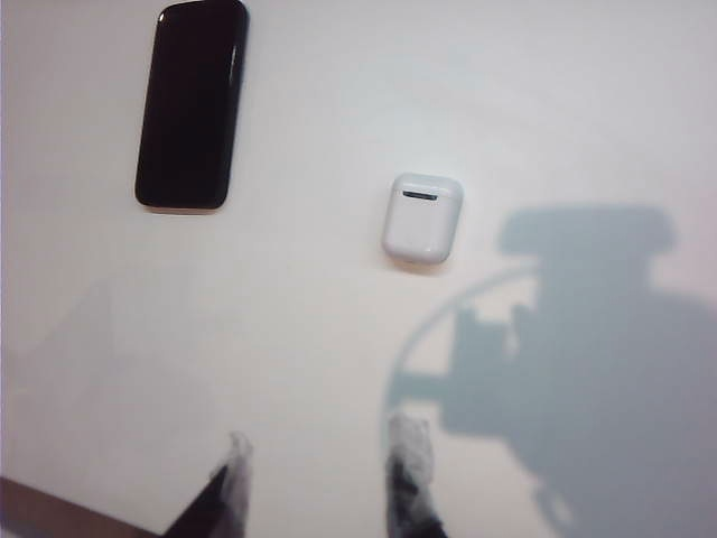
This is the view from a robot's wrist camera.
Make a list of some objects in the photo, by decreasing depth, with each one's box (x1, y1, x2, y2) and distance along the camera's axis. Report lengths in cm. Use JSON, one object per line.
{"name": "black smartphone", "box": [136, 0, 249, 208], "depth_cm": 39.2}
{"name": "white earbud case", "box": [382, 174, 463, 263], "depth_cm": 30.7}

